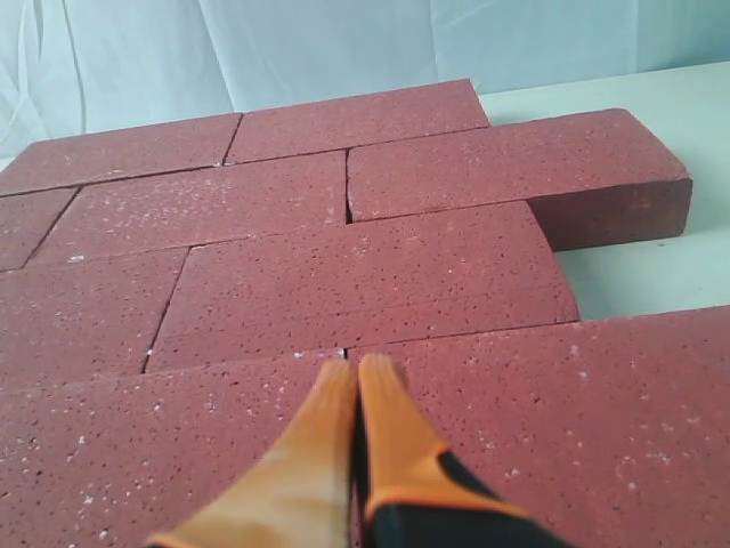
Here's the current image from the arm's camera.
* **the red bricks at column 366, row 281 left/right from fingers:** Right 5 mm.
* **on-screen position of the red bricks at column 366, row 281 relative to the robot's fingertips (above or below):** Above.
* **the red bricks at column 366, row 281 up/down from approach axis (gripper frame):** Down 66 mm.
